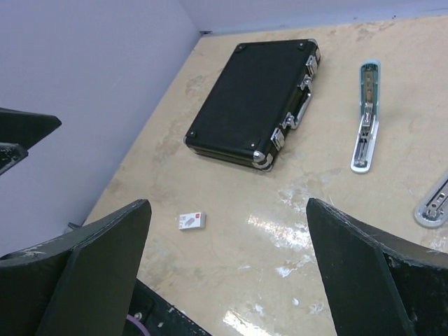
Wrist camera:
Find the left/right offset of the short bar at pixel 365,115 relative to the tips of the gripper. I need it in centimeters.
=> 22.7 centimeters to the right
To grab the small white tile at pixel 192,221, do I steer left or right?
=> Left
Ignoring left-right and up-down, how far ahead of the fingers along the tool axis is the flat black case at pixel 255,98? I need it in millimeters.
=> Around 392 millimeters
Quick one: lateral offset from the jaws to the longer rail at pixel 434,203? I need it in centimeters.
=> 28.7 centimeters to the right
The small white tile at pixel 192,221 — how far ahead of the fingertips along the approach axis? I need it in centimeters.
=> Around 19.3 centimeters
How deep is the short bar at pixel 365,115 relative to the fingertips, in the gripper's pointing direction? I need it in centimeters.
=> Around 28.1 centimeters
